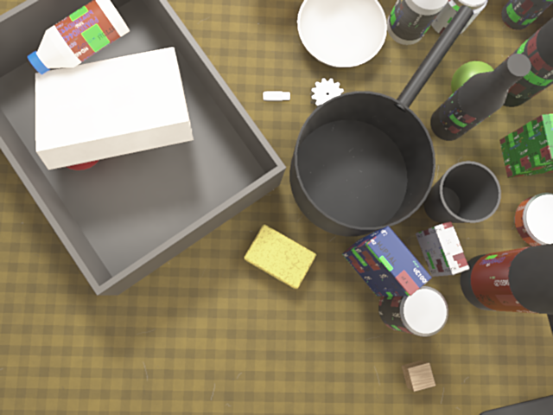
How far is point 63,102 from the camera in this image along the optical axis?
0.740 metres

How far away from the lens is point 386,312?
0.783 m

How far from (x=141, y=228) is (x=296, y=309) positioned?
0.269m

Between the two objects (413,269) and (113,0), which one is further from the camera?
(113,0)

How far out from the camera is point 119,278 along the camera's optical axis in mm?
698

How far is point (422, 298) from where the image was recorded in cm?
71.8

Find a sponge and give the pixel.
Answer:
(280, 257)

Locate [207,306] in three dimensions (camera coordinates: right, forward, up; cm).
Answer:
(-10.5, 81.7, -15.1)

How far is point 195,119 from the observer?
85.9 cm

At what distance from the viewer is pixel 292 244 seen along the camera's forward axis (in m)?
0.804

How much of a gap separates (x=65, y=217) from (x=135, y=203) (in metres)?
0.106

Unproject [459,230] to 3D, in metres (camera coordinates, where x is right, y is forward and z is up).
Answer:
(0.294, 0.862, -0.037)

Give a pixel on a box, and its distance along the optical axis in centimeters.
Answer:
[110,108], 73.2 centimeters

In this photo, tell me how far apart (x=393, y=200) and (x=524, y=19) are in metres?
0.374

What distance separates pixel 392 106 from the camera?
0.786 m

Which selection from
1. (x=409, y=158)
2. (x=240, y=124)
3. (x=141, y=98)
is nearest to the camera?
(x=141, y=98)

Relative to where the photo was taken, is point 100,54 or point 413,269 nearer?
point 413,269

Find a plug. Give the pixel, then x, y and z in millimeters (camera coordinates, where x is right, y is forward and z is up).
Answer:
[276, 96], at (-1, 869, 180)

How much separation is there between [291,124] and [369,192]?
0.167 metres

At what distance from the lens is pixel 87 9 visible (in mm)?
736
